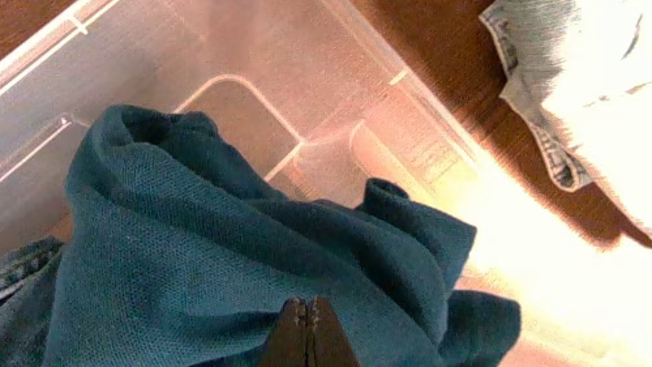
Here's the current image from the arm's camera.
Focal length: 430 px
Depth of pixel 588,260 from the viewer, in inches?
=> 12.8 in or so.
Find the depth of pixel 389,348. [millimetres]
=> The depth is 137 mm.
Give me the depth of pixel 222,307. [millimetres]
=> Roughly 133 mm from the viewpoint.
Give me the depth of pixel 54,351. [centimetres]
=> About 12.8 cm.
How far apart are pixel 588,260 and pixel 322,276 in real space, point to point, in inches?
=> 10.8 in
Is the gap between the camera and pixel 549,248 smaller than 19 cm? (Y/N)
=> N
